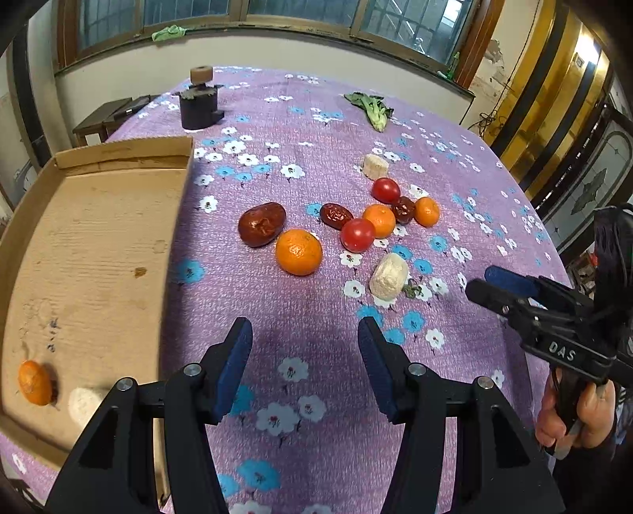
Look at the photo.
depth from camera for point (x=401, y=413)
Report lengths in cm. Tell me briefly. Around 6.3 centimeters.
how much further back is point (x=488, y=150) compared to point (x=475, y=376)
Report lengths in cm. Tell me briefly. About 37.3 centimeters further away.
For this image, determine the depth of point (x=451, y=239). Report lengths in cm. Tell me briefly. It's roughly 25.4 centimeters from the lens.
Tell me the distance from the camera to point (x=230, y=75). Report lengths in cm. Tell me briefly. I'd say 45.3 centimeters.
What's the straight distance from point (x=230, y=75) over to point (x=475, y=376) (cm)? Tell me briefly. About 71.4 centimeters.
From where the camera stands, is point (x=334, y=161) or point (x=394, y=273) closer? Tell me briefly. Should be point (x=394, y=273).
Between point (x=394, y=273) and point (x=488, y=150), how far is it (cm)? Tell me briefly. Around 70.5 centimeters.
